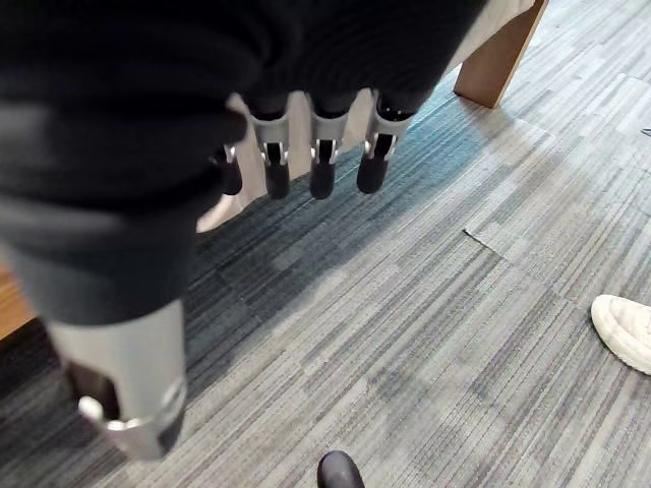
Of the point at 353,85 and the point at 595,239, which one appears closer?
the point at 353,85

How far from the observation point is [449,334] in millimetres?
583

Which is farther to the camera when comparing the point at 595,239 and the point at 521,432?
the point at 595,239

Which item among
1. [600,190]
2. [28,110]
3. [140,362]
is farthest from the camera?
[600,190]

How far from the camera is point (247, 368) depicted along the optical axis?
0.574m

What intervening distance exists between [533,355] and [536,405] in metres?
0.083

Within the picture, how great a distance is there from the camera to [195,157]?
0.200 feet

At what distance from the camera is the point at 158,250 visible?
0.062m

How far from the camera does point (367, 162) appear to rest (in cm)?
16.0

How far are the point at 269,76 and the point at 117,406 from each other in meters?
0.084

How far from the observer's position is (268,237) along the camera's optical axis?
2.282ft

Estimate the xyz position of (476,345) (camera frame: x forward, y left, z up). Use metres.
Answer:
(0.572, -0.283, -0.148)

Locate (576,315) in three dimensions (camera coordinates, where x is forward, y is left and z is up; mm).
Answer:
(591, -477, -99)

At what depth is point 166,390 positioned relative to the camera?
8.0 centimetres

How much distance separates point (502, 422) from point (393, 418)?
0.571 ft

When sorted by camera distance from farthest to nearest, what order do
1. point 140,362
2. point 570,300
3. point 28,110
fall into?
point 570,300 → point 140,362 → point 28,110

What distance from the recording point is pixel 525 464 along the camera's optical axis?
48.5 centimetres

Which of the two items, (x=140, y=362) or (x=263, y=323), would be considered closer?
(x=140, y=362)

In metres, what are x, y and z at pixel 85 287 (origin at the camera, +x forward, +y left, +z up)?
(0.059, 0.043, -0.005)

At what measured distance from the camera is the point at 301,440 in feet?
1.689

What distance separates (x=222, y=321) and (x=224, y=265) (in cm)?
12.1

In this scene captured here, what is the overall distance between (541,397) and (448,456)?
0.617 feet

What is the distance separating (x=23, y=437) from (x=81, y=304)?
706 millimetres
